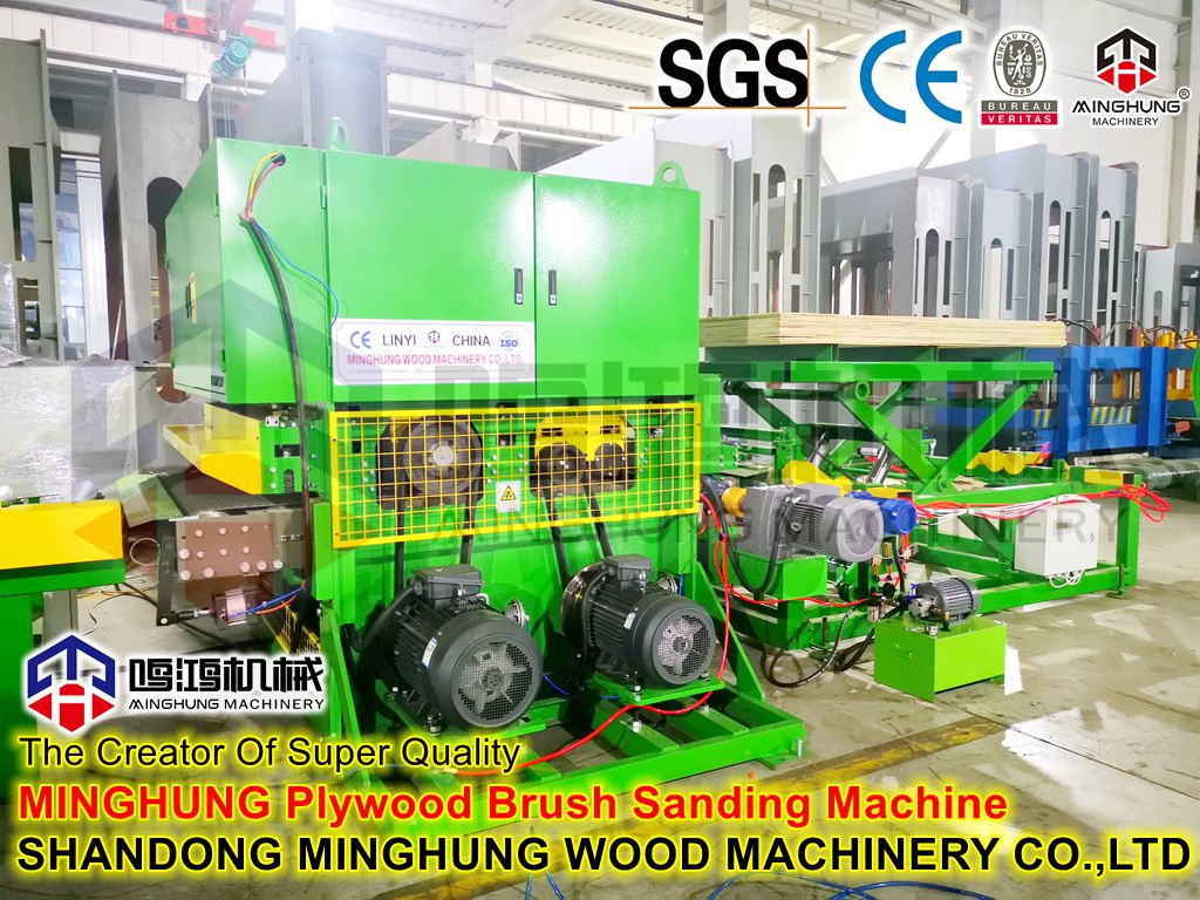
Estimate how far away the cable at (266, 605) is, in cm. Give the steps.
Edges: (235, 615), (304, 592)
True size: about 27.3 cm
Size in the image = sqrt((304 - 235)^2 + (615 - 592)^2) = 73 px
Focal length: about 940 px
Distance from the camera = focal length * true size / size in the image = 940 * 27.3 / 73 = 351.5 cm
